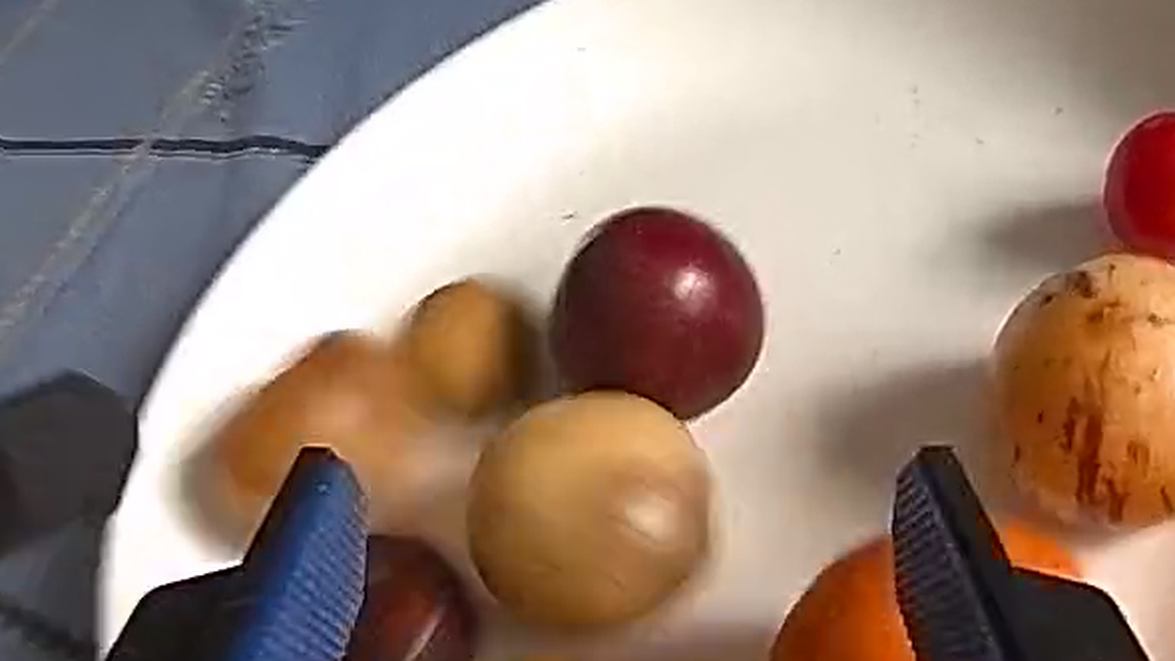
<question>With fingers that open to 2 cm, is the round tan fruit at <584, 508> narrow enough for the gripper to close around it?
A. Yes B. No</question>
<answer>B.</answer>
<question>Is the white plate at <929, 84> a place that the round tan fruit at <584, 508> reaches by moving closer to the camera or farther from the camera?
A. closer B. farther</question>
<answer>B.</answer>
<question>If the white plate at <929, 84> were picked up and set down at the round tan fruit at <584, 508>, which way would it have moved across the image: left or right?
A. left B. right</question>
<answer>A.</answer>
